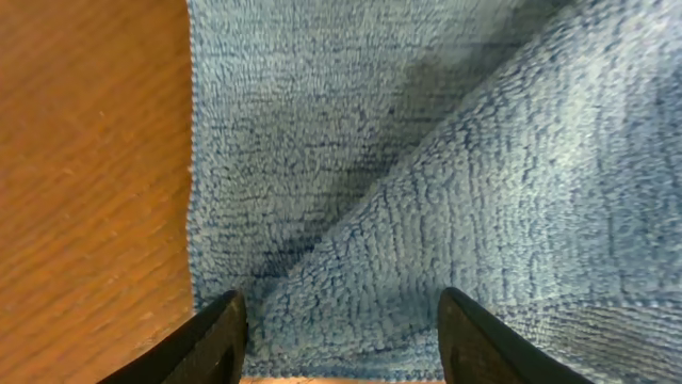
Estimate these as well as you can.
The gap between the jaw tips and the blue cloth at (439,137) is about 56 mm.
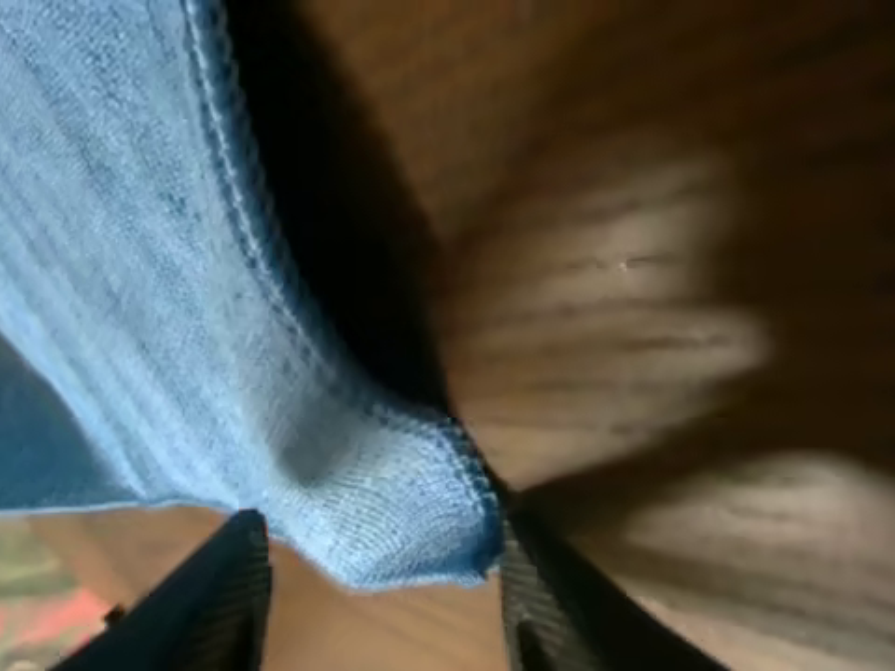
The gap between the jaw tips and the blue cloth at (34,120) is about 106 mm.
